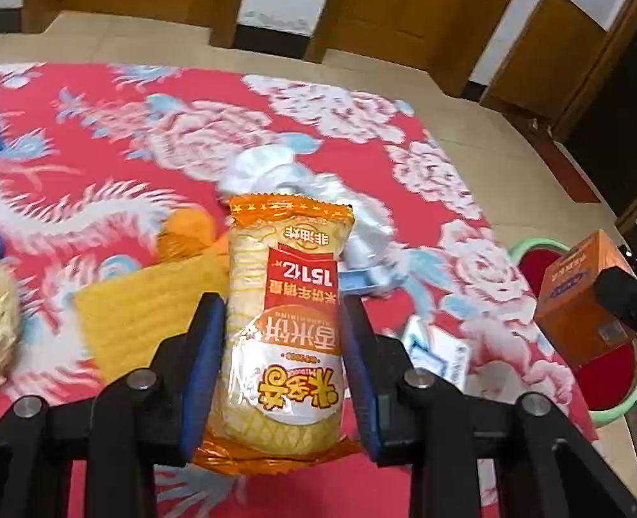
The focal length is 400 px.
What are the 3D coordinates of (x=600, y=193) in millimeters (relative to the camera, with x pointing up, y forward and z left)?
(356, 2149, -1921)

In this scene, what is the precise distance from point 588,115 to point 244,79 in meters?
2.81

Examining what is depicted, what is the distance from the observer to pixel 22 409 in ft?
0.20

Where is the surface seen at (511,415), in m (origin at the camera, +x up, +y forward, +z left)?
(-0.036, 0.076, -0.043)

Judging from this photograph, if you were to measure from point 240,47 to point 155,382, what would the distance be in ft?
5.88

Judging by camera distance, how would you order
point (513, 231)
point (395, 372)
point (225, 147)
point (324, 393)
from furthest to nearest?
point (513, 231)
point (225, 147)
point (324, 393)
point (395, 372)

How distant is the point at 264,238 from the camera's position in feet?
0.42

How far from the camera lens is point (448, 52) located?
1.99 metres

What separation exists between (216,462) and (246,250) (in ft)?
0.22

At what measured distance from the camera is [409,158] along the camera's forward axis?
39.4 centimetres

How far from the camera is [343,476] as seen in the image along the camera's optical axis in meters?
0.19

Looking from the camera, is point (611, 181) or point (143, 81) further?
point (611, 181)

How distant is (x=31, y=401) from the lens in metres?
0.07

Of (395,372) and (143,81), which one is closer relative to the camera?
(395,372)

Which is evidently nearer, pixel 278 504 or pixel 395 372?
pixel 395 372

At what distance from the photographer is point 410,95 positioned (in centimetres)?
184.6

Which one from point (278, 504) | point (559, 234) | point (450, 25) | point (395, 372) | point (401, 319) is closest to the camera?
point (395, 372)

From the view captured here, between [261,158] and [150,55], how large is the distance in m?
1.43

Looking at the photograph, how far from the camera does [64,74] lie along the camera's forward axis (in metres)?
0.29

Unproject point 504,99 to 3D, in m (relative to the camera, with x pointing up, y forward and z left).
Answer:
(0.958, 2.140, -1.194)

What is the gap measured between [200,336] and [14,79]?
0.36 meters

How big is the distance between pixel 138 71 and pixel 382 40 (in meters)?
1.95

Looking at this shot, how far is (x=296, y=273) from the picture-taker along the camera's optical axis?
123 mm
